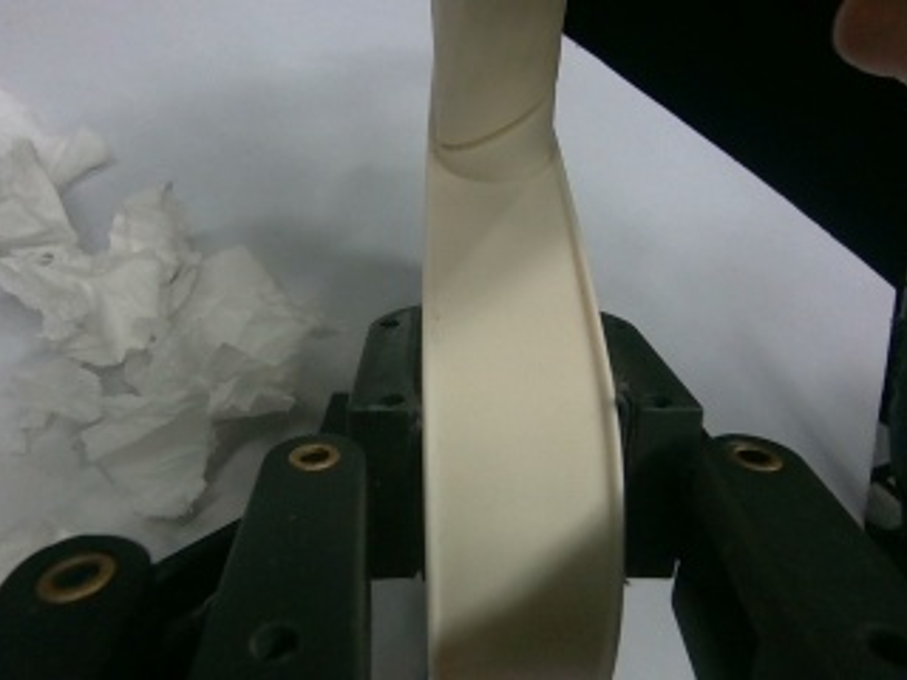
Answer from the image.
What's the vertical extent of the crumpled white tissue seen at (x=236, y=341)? 26 mm.
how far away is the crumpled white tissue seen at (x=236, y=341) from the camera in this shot 144 mm.
